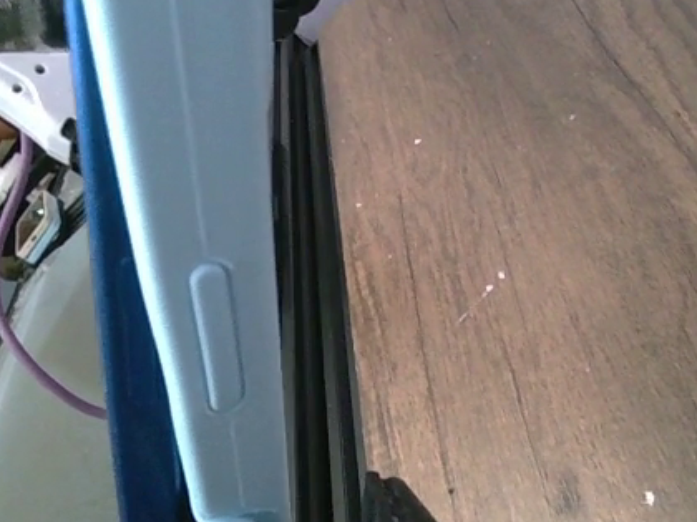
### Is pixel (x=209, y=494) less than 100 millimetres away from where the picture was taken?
Yep.

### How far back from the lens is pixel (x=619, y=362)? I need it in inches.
9.8 inches.

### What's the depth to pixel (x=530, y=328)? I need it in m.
0.285 metres.

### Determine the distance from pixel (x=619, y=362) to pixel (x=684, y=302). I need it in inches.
1.2 inches.

